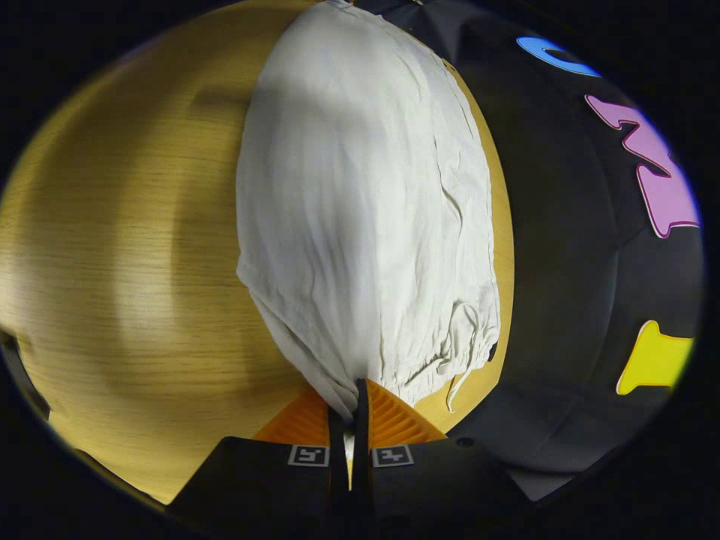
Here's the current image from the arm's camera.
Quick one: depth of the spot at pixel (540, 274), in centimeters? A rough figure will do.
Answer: Depth: 39 centimeters.
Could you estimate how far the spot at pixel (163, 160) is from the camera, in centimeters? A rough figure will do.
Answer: Depth: 7 centimeters.
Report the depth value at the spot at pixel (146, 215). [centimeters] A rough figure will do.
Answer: 7 centimeters or so.
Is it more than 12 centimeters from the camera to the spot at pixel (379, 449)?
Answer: No.
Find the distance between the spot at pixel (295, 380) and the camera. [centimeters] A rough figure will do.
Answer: About 12 centimeters.
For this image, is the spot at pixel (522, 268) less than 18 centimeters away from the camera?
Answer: No.
